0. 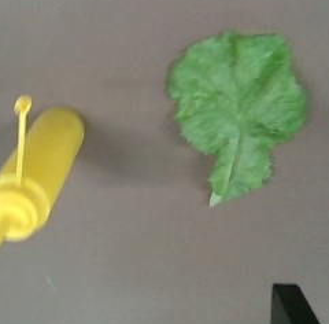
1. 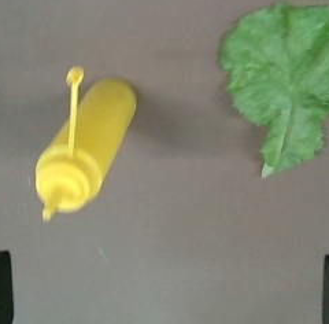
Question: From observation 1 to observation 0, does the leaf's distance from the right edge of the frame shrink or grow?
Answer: Grow.

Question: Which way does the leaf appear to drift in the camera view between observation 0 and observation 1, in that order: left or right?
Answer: Right.

